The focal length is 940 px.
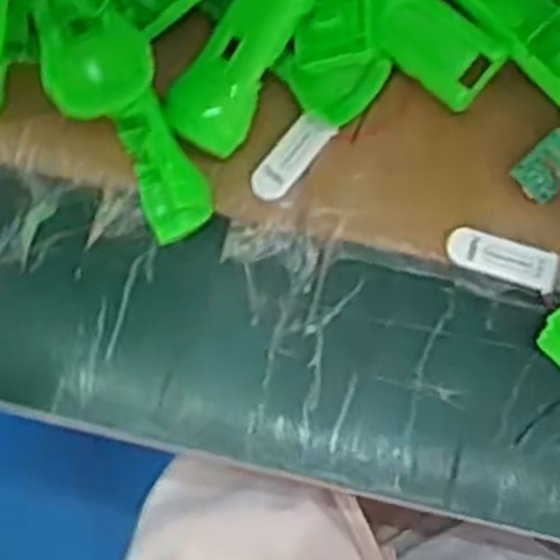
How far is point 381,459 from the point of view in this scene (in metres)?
0.48

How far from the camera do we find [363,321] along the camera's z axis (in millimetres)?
496

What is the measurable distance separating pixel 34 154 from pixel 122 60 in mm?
90

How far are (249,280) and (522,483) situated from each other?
168mm

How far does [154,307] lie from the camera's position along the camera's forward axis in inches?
19.70

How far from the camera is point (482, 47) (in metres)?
0.48

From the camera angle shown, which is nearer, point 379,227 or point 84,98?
point 84,98

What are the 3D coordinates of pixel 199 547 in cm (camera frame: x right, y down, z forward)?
(-4.8, 15.9, 59.7)

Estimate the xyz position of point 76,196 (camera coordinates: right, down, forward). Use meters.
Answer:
(-0.111, -0.046, 0.510)

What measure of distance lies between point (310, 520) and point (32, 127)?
26.9cm

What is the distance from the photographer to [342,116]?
0.51 metres

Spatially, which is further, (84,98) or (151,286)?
(151,286)

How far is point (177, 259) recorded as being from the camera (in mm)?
503

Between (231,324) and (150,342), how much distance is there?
0.142 feet

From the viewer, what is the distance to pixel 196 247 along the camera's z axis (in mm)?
503

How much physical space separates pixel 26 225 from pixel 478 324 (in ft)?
0.81

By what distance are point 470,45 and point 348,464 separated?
0.723ft

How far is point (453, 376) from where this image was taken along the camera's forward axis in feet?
1.60

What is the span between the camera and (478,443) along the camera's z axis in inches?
18.99

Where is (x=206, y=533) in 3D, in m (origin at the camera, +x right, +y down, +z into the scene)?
(-0.045, 0.151, 0.598)
